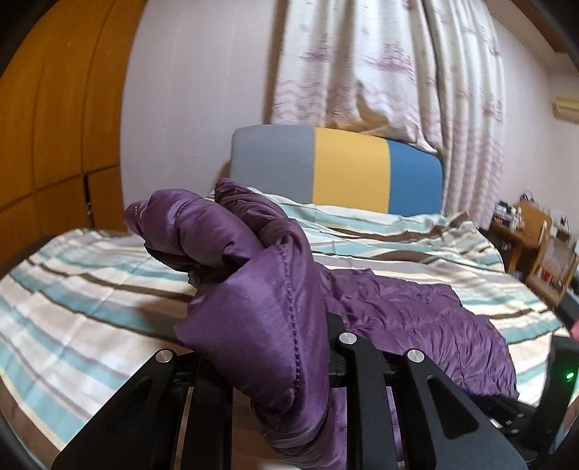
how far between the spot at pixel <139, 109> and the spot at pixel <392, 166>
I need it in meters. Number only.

1.698

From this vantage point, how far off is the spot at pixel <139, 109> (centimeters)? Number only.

111.0

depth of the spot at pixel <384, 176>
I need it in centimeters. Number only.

100.9

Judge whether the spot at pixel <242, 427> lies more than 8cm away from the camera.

Yep

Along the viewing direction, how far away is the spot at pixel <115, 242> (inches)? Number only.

17.6

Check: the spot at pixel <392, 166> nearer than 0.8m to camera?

Nope

